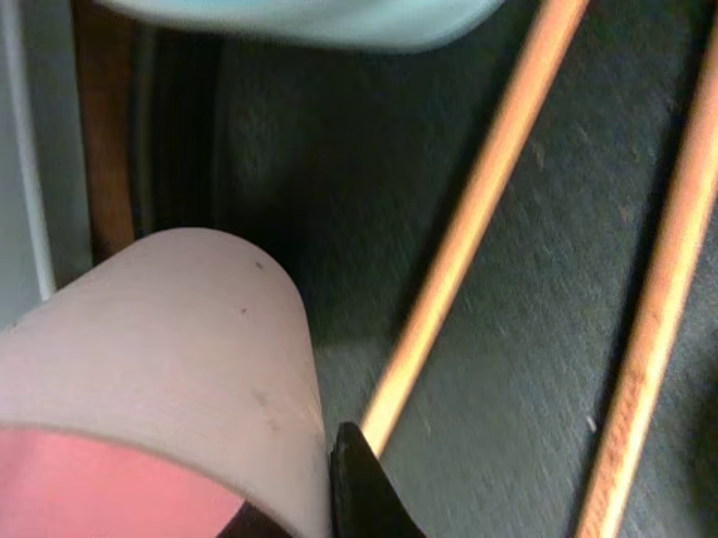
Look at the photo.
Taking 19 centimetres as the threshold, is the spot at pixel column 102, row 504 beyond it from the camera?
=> no
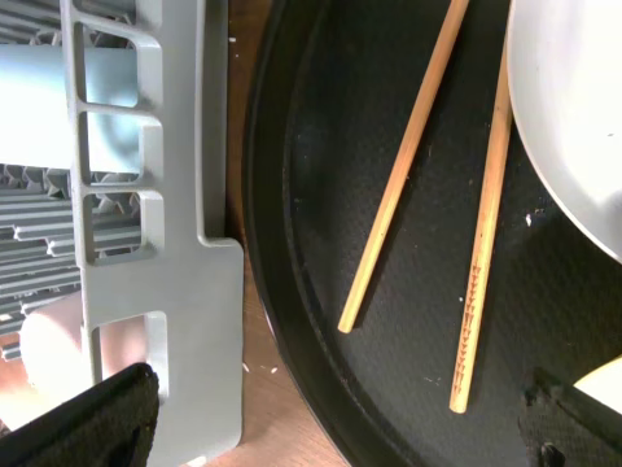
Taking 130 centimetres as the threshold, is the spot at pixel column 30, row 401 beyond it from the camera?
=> no
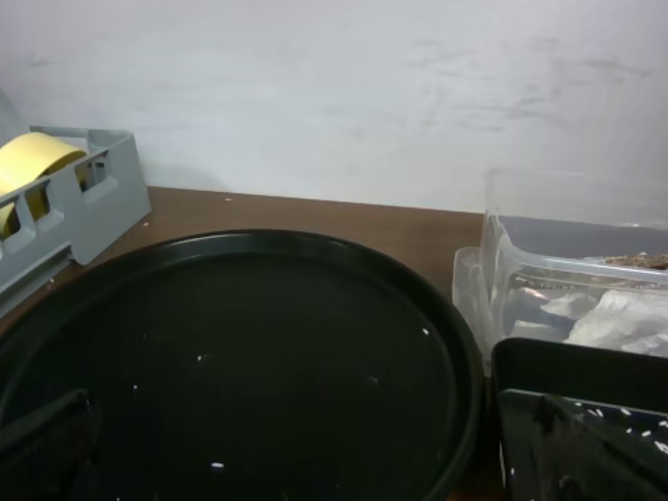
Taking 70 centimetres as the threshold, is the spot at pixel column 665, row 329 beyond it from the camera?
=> no
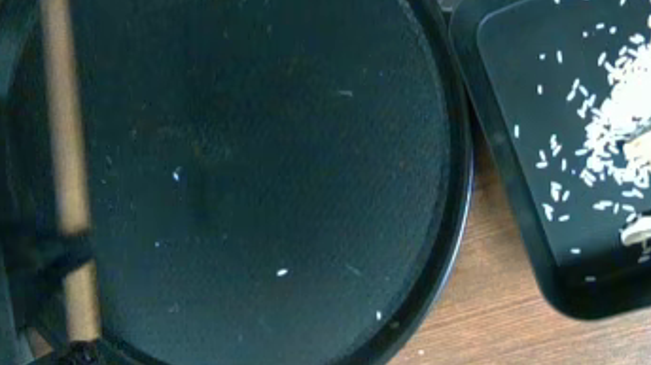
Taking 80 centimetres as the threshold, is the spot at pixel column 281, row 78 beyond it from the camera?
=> no
